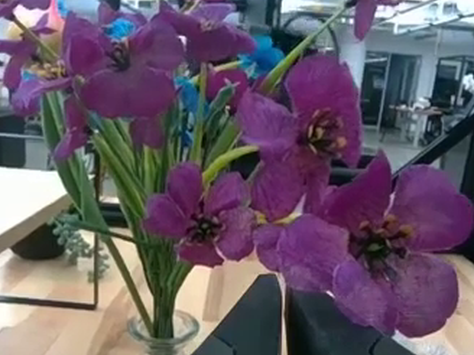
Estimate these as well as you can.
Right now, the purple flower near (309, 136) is 3.7 cm from the gripper tips.
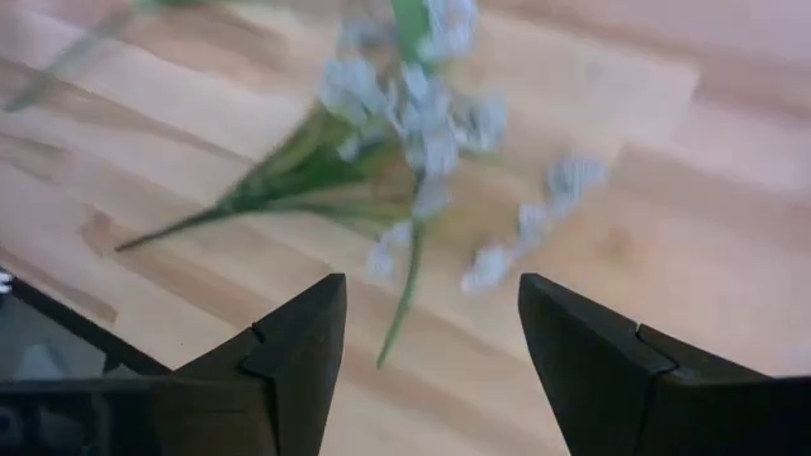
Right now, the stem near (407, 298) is 16.0 cm from the gripper tips.
